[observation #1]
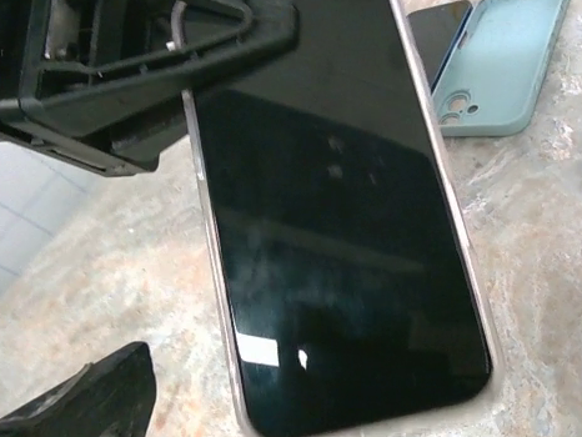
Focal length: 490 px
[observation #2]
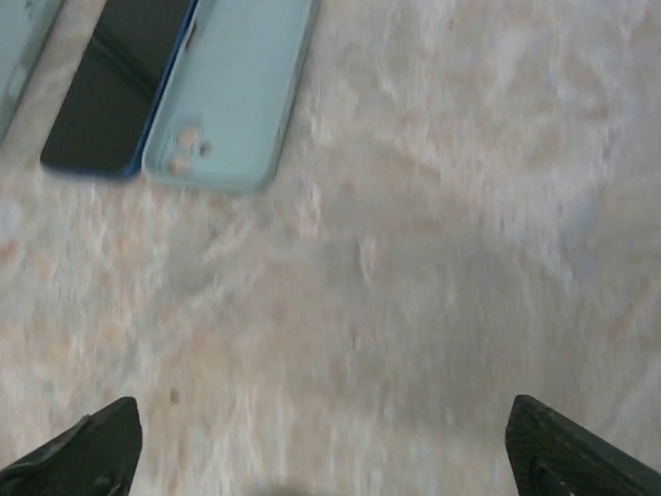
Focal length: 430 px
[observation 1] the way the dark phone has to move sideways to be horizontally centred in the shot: left.
